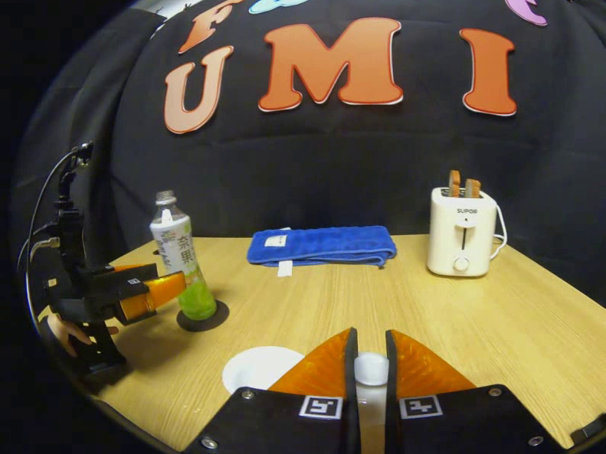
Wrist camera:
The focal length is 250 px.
1. Next: point 220,140 or the pale wood-grain worktop at 489,324, which is closer to the camera? Reply in plain English.
The pale wood-grain worktop at 489,324, by the look of it.
2. Next: point 273,91 or point 484,122, which is closer to the camera? Tell me briefly.
Point 484,122, by the look of it.
3. Is the separation between point 337,181 and the camera under 38 centimetres? Answer yes or no.
no
4. For this image, determine the depth of point 322,140. Tell me briefly.
Depth: 60.1 centimetres.
